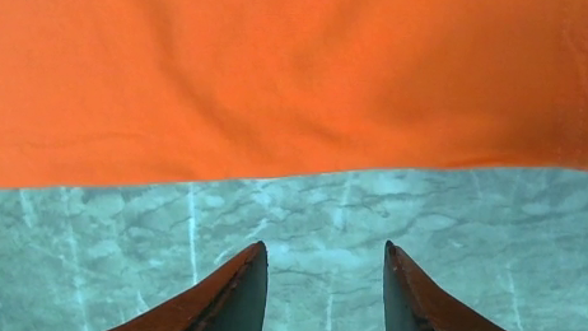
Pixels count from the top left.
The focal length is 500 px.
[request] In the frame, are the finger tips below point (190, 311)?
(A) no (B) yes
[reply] A
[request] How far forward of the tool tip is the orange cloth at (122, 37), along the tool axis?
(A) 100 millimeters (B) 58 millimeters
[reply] A
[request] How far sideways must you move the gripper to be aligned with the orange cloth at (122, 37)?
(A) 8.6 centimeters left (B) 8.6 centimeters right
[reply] A
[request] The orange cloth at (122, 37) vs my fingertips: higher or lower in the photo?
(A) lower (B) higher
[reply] B
